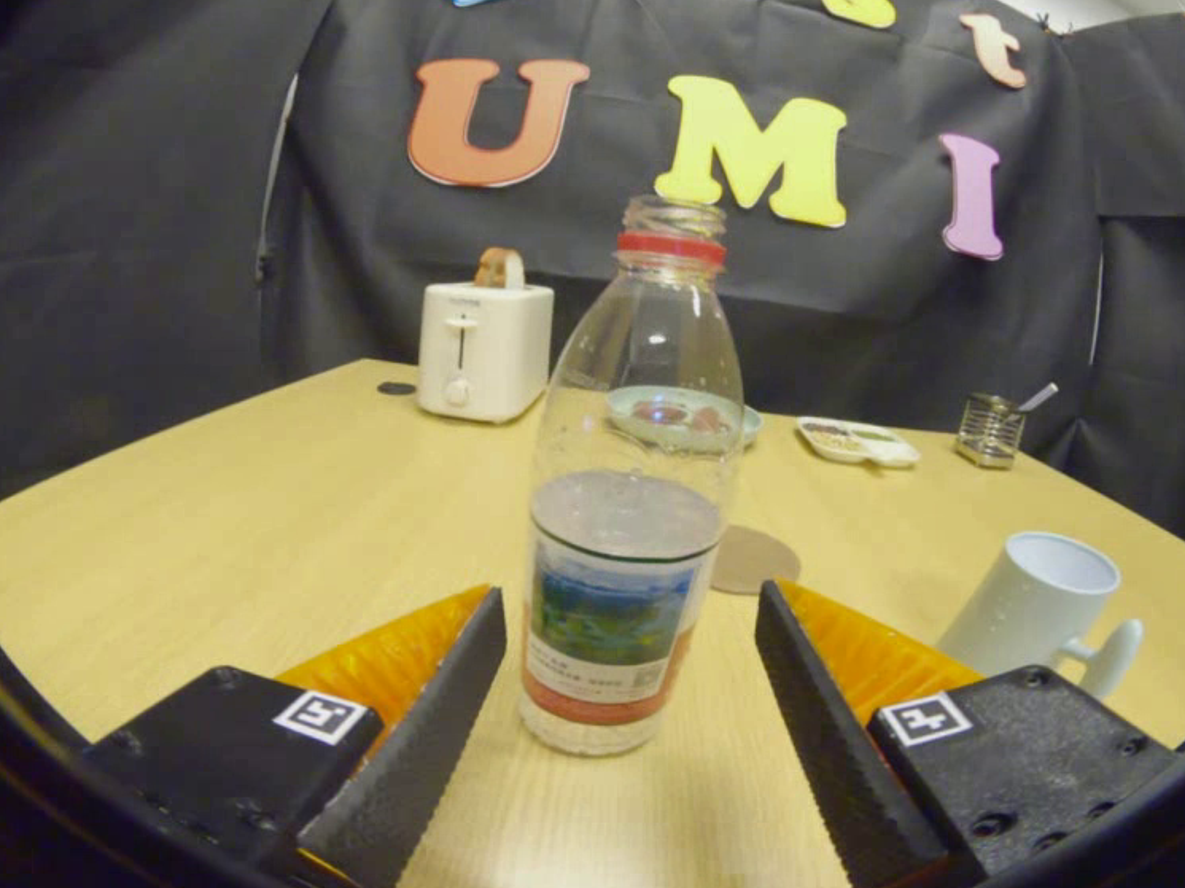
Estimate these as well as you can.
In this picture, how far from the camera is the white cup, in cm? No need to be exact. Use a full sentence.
From the viewpoint of this photo, the white cup is 16 cm away.
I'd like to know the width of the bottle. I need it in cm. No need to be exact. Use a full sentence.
The real-world width of the bottle is close to 5 cm.
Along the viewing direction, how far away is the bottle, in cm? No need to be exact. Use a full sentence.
The depth of the bottle is 13 cm.
